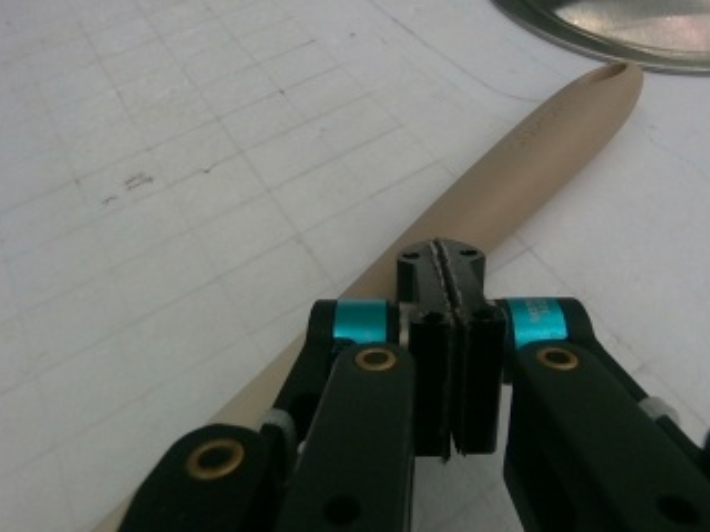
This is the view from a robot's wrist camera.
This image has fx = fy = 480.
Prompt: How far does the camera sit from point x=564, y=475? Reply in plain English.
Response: The depth is 0.052 metres.

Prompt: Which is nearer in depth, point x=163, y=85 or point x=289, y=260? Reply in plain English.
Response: Point x=289, y=260 is nearer.

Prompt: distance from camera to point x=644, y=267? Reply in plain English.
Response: 0.119 metres.

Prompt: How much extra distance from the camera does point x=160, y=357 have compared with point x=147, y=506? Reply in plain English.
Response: by 0.068 metres

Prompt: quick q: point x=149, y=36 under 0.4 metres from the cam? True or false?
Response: true

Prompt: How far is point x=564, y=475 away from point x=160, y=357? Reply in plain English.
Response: Around 0.096 metres, point to point.

